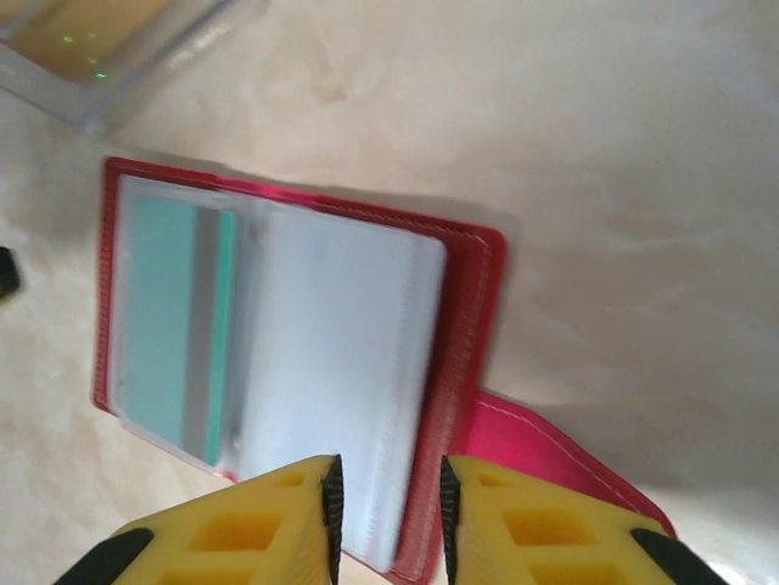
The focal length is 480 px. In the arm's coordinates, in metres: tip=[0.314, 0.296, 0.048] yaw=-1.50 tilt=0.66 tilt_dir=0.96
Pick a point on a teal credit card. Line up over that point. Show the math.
Teal credit card: at (179, 244)
Spot straight below the gripper: (459, 430)
Gap right in the image ≈ -0.098 m
Gap up in the image ≈ 0.050 m
Image right, in the arm's axes = (cos(yaw), sin(yaw)) = (cos(-1.50), sin(-1.50)) = (0.071, -0.997)
Image up, in the arm's axes = (-sin(yaw), cos(yaw)) = (0.997, 0.071)
Move = gap right × image right + gap up × image up = -0.098 × (0.071, -0.997) + 0.050 × (0.997, 0.071) = (0.043, 0.101) m
Target = tip + move = (0.314, 0.296) + (0.043, 0.101) = (0.357, 0.397) m
Length of the move = √(0.043² + 0.101²) = 0.110 m
Lined up already (within 0.02 m)? 0.110 ≥ 0.02, so no
